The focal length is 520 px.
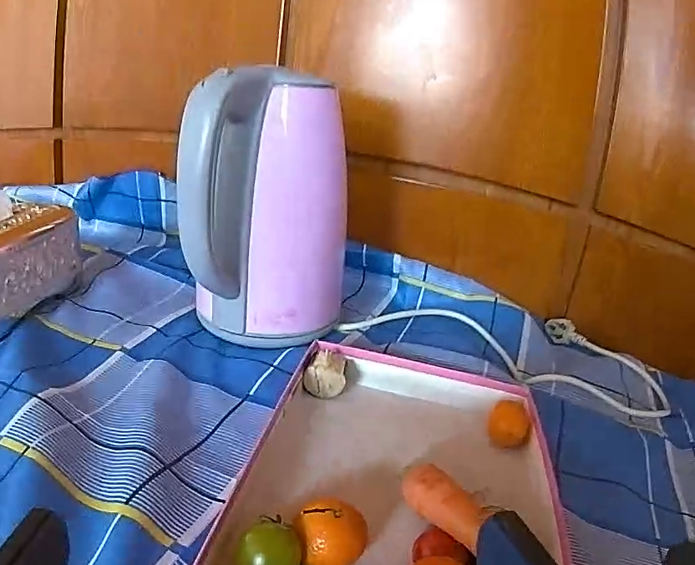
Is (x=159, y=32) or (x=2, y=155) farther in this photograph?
(x=2, y=155)

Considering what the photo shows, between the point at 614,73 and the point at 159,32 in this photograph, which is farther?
the point at 159,32

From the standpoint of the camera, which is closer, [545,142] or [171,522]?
[171,522]

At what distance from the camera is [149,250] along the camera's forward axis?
0.632 meters

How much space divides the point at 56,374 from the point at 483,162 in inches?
19.62

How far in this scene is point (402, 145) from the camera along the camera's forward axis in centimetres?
59.8

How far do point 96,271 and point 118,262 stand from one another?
1.27 inches

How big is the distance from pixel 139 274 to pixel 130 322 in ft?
0.371

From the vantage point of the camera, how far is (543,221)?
58.2 cm

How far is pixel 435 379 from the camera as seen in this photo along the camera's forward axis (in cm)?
40.7

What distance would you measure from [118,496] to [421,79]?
526mm

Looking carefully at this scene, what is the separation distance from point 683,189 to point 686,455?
304 mm

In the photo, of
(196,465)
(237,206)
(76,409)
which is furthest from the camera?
(237,206)

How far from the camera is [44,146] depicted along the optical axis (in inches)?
28.33

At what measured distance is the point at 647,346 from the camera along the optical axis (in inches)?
22.87

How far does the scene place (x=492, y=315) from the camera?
58.4 cm

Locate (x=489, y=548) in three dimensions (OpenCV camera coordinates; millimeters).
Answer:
(34, 59, 103)

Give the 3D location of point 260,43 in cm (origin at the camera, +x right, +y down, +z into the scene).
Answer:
(-9.9, -30.9, 59.9)

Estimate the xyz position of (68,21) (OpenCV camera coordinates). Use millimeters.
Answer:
(-406, -429, 641)

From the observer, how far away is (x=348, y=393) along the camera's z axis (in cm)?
40.3

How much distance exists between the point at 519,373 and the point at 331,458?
0.825ft

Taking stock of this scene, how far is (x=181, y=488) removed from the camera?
271mm

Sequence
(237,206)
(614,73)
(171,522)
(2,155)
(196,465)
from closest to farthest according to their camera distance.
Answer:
(171,522) → (196,465) → (237,206) → (614,73) → (2,155)
